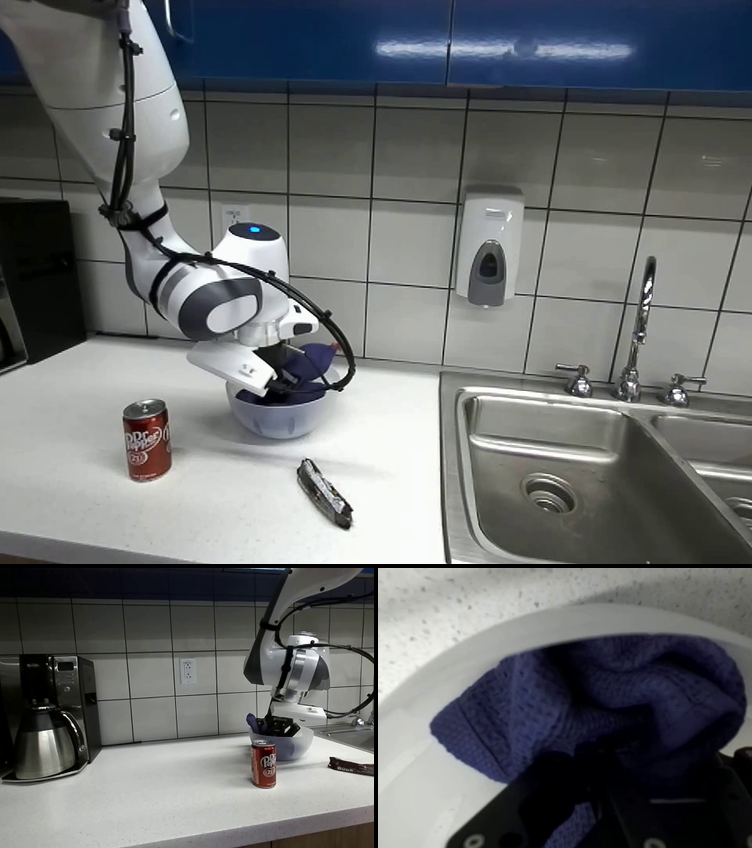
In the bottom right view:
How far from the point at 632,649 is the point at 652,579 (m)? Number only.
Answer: 0.053
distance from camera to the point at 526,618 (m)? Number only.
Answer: 0.145
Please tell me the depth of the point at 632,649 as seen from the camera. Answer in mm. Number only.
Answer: 118
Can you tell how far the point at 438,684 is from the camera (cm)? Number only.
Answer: 15.9
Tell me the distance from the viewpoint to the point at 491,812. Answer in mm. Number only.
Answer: 93
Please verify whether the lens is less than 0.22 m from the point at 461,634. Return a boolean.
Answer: true
